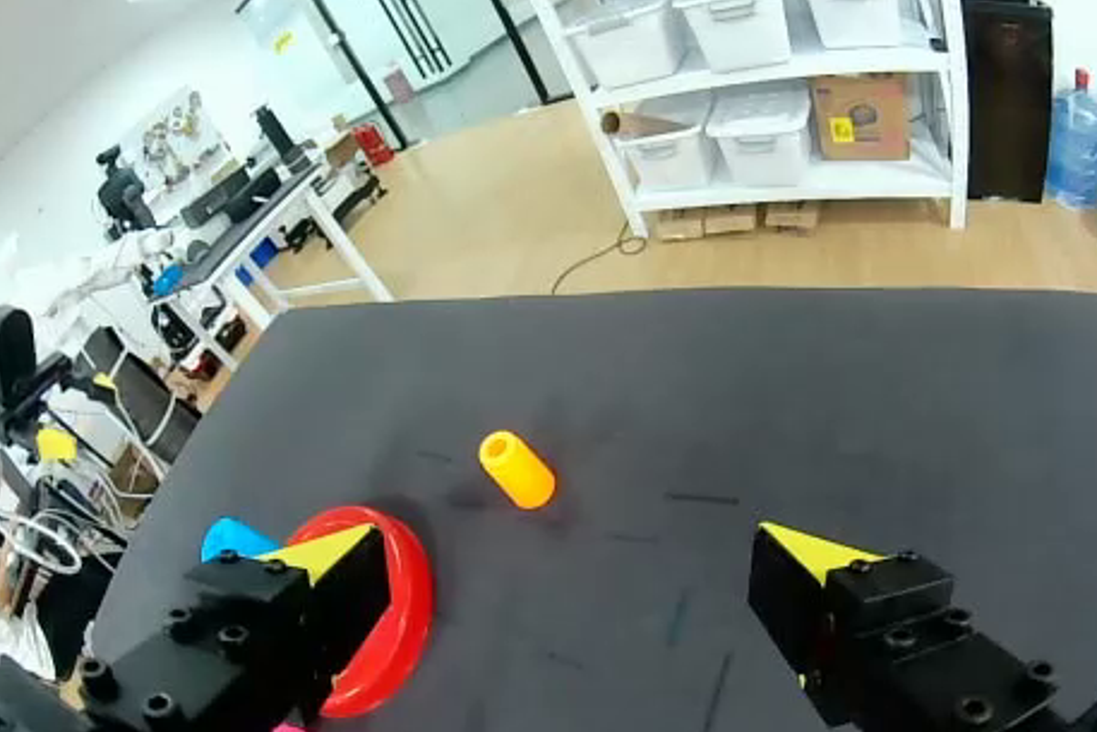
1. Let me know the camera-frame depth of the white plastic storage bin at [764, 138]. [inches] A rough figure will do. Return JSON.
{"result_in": 50}
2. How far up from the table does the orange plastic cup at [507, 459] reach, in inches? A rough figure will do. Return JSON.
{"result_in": 2}
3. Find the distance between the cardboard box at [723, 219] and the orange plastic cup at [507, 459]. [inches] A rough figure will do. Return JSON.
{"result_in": 57}
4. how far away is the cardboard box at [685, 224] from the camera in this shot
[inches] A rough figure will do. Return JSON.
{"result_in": 64}
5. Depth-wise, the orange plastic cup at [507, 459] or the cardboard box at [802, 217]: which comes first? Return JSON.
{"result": "orange plastic cup"}
